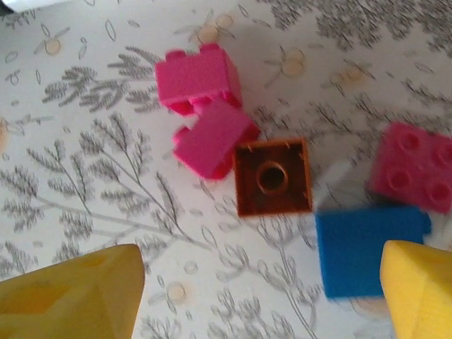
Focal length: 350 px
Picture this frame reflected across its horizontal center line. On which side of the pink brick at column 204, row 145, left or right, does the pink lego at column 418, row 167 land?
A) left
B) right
B
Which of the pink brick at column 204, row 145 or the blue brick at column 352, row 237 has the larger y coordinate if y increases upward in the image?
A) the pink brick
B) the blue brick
A
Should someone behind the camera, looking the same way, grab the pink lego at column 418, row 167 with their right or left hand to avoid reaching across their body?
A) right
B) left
A
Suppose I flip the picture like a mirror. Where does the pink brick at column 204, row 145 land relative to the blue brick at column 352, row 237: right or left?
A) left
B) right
B
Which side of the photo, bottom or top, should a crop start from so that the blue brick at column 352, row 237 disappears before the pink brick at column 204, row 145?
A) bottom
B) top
A
